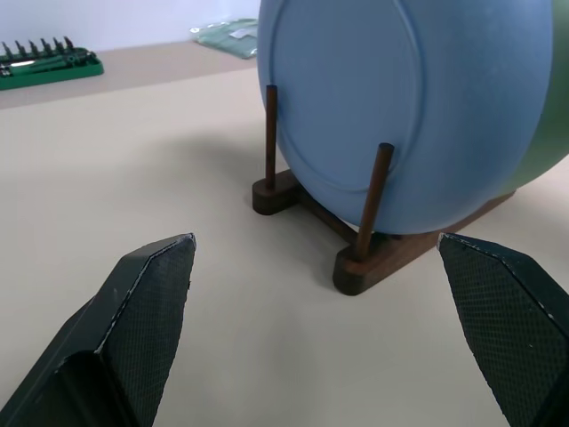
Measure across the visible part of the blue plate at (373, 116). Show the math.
Actual size ~ 14.5 cm
Opposite edges: (279, 116), (539, 116)
Size in pixels = 539 - 279 = 260 px
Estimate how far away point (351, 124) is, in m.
0.185
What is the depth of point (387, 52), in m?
0.151
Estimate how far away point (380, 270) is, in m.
0.219
